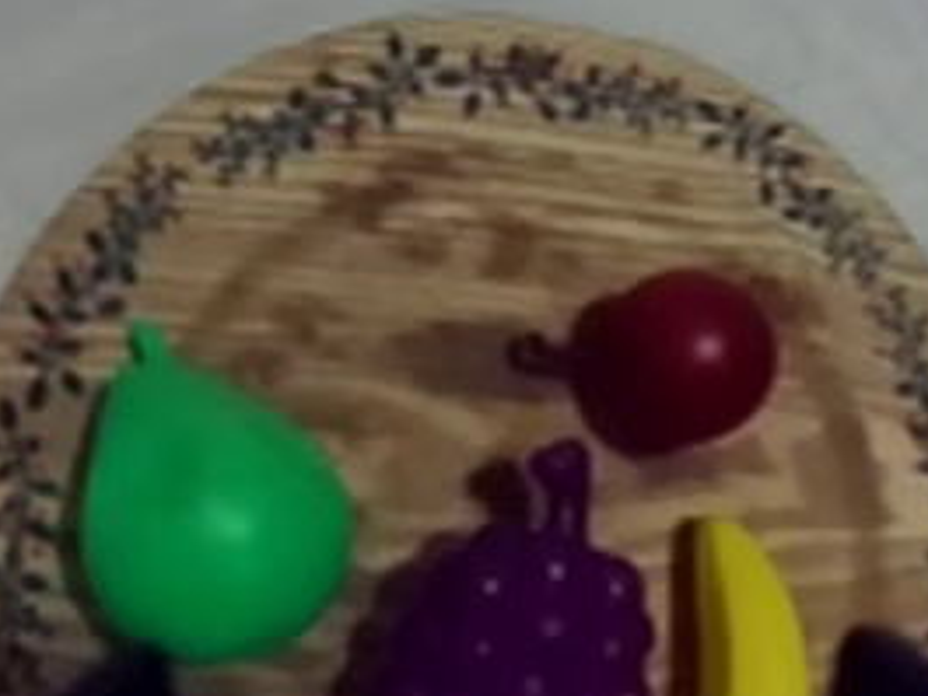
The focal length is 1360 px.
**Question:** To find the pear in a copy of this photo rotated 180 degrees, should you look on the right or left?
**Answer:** Right

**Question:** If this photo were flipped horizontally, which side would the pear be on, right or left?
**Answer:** Right

